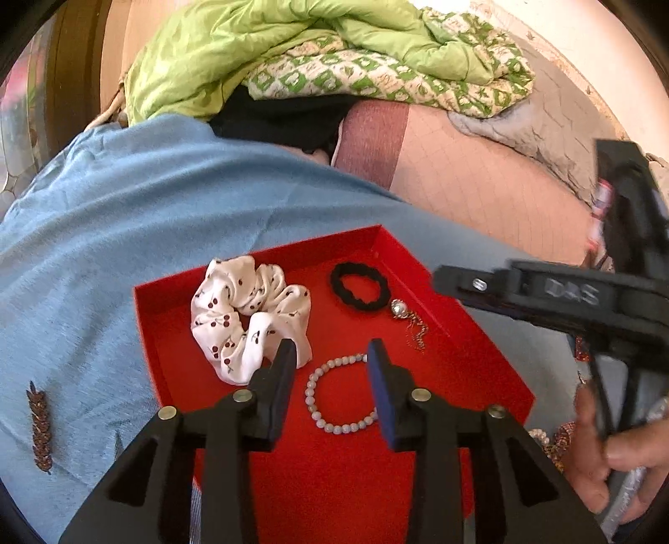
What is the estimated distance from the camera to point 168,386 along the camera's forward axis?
0.426 ft

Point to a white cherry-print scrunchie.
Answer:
(247, 318)

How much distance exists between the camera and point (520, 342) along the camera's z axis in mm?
249

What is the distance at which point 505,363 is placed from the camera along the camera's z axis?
181 mm

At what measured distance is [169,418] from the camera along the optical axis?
0.202 ft

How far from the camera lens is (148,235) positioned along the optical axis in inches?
7.68

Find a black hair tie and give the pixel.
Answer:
(360, 291)

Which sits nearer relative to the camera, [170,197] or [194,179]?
[170,197]

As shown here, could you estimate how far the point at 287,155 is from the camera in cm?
34.5

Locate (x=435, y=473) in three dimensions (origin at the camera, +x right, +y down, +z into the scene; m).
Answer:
(0.025, 0.047, 0.045)

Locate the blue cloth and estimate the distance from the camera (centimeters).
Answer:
(126, 234), 18.4 centimeters

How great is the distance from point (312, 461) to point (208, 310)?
4.47 inches

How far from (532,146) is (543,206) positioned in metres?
0.142

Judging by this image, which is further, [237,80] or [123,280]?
[237,80]

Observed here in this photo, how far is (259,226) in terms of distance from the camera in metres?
0.257

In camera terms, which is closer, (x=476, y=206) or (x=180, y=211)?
(x=180, y=211)

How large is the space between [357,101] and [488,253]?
35.2 cm

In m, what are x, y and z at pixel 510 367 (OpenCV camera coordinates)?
(0.156, 0.077, 0.177)

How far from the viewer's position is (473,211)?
0.435m

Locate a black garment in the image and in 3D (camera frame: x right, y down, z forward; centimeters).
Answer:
(284, 117), at (-8.5, -29.1, 39.0)

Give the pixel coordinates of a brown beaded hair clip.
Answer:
[40, 427]

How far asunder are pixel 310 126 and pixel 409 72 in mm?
207

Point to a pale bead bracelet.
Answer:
[335, 393]
